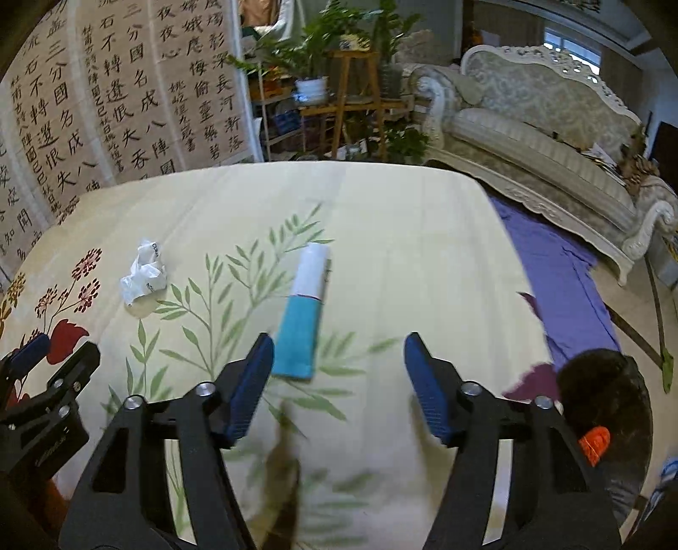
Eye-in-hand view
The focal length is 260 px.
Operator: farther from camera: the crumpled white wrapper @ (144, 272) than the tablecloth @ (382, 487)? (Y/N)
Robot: Y
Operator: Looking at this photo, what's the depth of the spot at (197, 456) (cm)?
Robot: 4.6 cm
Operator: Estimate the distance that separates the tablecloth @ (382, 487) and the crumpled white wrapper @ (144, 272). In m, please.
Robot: 0.208 m
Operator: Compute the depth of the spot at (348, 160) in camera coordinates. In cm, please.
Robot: 136.1 cm
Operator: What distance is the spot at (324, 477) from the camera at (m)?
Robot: 0.096 m
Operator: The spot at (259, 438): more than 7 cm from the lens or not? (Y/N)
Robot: Y
